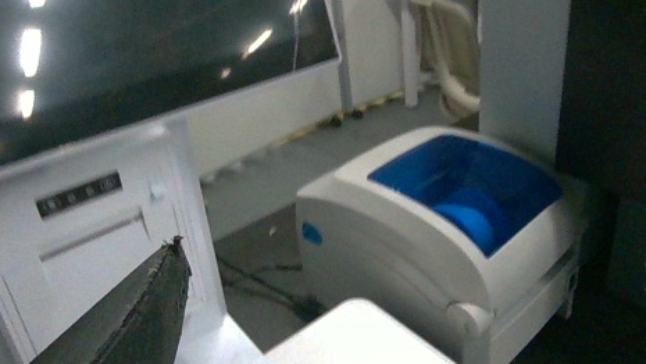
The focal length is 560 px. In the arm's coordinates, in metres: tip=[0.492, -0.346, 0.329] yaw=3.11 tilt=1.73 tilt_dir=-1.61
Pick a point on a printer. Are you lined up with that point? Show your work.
Printer: pixel (448, 227)
Going straight down, the gripper lands: below the picture
Gap right in the picture ≈ 0.048 m
Gap up in the picture ≈ 0.304 m
Picture right, in the arm's axes = (cos(yaw), sin(yaw)) = (cos(3.11), sin(3.11)) = (-1.000, 0.032)
Picture up, in the arm's axes = (-sin(yaw), cos(yaw)) = (-0.032, -1.000)
Move = gap right * picture right + gap up * picture up = 0.048 * (-1.000, 0.032) + 0.304 * (-0.032, -1.000) = (-0.058, -0.302) m
Target = tip + move = (0.492, -0.346) + (-0.058, -0.302) = (0.434, -0.648) m
Distance to move = sqrt((-0.058)^2 + (-0.302)^2) = 0.308 m
Lined up (within 0.02 m)? 0.308 >= 0.02, so no
